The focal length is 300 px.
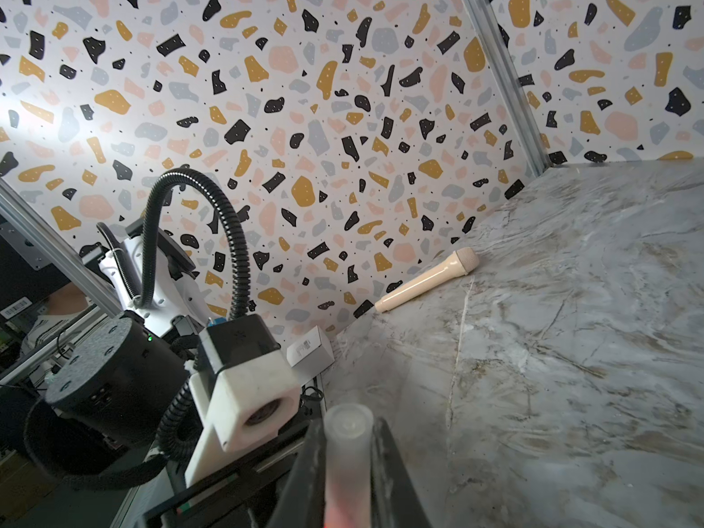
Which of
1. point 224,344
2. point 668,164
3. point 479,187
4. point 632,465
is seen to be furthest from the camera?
point 479,187

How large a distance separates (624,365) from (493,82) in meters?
0.651

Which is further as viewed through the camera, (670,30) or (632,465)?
(670,30)

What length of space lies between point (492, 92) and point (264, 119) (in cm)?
54.5

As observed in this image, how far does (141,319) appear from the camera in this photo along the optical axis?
0.204m

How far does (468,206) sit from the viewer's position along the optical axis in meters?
0.791

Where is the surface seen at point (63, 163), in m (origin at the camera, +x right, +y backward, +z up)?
(-0.588, -0.605, 0.191)

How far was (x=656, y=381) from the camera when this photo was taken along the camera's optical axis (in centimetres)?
29.0

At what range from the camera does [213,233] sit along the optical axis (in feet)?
2.277

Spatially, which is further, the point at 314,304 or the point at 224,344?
the point at 314,304

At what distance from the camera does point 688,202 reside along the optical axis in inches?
16.73

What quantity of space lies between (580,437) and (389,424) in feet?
0.741

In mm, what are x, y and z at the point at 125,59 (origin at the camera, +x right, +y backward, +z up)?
(-453, -593, 380)

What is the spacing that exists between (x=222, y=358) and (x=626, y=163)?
0.778 m

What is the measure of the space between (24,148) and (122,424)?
0.718 meters

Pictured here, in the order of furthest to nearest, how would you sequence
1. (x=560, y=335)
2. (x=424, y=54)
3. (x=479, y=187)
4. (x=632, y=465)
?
(x=479, y=187) > (x=424, y=54) > (x=560, y=335) > (x=632, y=465)

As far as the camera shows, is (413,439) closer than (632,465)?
No

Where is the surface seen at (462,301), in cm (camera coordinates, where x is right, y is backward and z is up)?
(20.0, -54.8, -6.2)

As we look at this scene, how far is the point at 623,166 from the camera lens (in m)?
0.569

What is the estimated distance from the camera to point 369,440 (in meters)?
0.089

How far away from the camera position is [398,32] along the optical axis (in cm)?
66.8

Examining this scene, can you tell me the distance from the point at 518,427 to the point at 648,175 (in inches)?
18.79

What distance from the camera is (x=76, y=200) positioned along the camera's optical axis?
0.622 m
